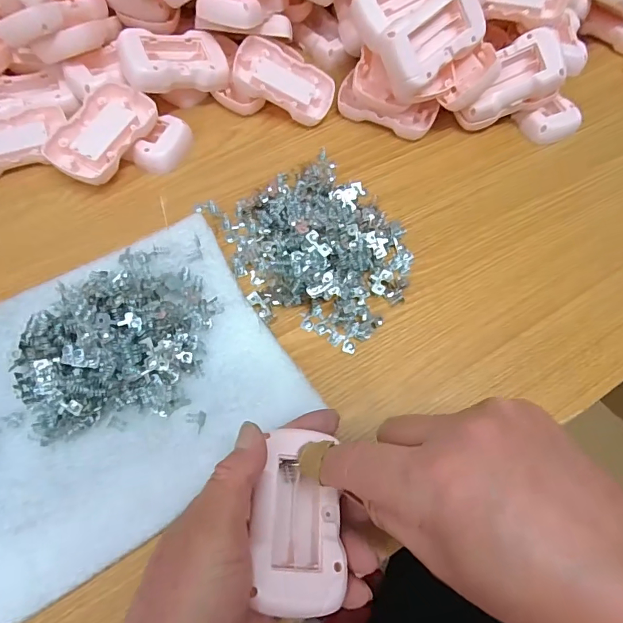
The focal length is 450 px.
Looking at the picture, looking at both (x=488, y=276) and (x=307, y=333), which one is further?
(x=488, y=276)

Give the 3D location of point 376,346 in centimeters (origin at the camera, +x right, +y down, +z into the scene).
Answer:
(4.6, 2.5, 31.9)

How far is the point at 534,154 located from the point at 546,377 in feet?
0.70

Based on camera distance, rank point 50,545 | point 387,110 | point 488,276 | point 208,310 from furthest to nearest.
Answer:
point 387,110
point 488,276
point 208,310
point 50,545

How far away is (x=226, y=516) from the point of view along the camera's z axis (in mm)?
195

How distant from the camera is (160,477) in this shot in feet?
0.87

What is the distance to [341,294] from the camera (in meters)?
0.32

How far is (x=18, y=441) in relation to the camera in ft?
0.89

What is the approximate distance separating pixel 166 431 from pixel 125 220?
0.18 metres

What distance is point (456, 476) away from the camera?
0.537 ft

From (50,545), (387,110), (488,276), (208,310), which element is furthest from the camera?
(387,110)

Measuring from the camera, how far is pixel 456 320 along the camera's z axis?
33.2 cm

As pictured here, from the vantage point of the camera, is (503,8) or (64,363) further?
(503,8)

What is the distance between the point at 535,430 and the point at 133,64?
38.2 cm

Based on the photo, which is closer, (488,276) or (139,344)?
(139,344)

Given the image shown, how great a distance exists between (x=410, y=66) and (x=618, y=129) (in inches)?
8.99

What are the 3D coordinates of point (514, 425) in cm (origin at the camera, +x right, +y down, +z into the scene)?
(8.3, 4.7, 18.4)

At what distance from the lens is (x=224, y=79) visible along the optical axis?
0.39 meters

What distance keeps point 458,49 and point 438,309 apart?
21.2cm

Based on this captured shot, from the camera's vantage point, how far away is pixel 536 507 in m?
0.16

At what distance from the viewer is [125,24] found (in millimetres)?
407

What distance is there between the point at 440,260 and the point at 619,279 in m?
0.15

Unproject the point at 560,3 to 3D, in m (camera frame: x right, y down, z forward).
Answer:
(0.219, -0.271, 0.396)
